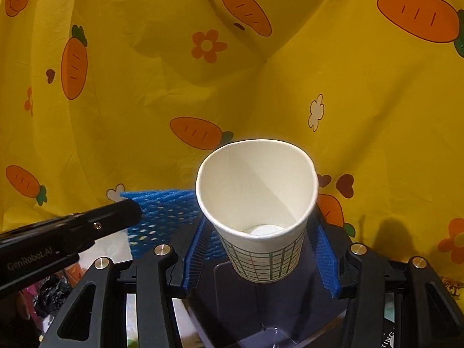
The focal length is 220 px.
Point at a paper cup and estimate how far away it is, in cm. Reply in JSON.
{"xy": [261, 207], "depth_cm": 14.1}
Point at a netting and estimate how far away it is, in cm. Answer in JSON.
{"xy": [162, 214], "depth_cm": 14.4}
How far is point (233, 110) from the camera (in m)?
0.535
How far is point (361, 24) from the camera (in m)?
0.280
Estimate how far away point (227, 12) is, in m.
0.403
